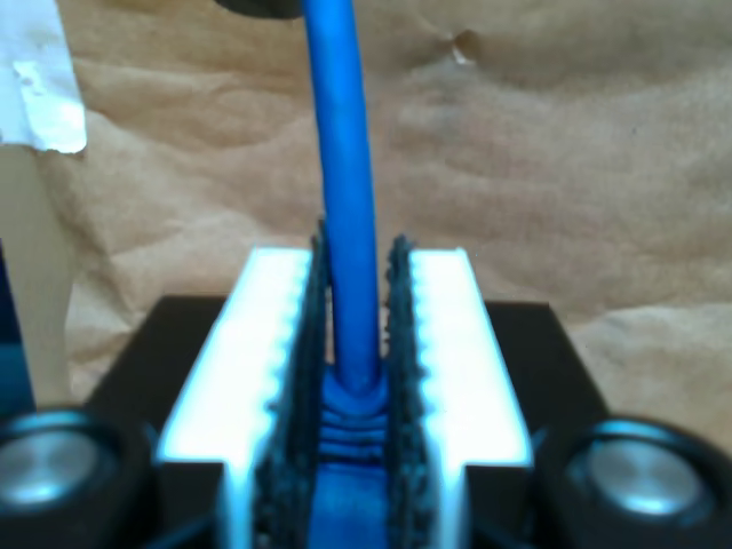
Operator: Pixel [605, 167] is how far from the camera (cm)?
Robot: 34.0 centimeters
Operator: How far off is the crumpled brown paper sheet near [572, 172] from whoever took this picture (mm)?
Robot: 342 millimeters
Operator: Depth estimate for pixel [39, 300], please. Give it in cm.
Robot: 41.1 centimeters
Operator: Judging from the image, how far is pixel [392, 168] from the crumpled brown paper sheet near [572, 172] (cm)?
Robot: 8.8 centimeters
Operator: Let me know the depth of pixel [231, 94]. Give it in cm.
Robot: 33.4 centimeters
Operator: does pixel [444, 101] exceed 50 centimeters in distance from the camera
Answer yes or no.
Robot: No
